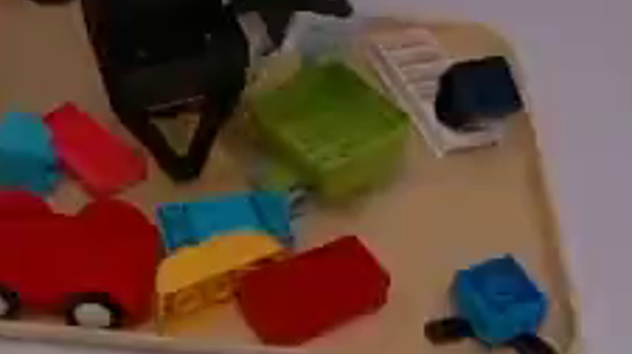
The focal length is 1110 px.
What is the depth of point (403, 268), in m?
0.544
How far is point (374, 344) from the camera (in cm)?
50.7
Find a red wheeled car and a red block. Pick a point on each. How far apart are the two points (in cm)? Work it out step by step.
Red wheeled car: at (21, 259), depth ~ 50.2 cm
Red block: at (301, 296), depth ~ 50.6 cm
Offset in the image plane ~ 12.9 cm
Depth offset = 50.6 - 50.2 = 0.4 cm
Straight-line distance = sqrt(offset in the image plane**2 + depth offset**2) = sqrt(12.9**2 + 0.4**2) = 12.9 cm
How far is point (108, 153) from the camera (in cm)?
58.6
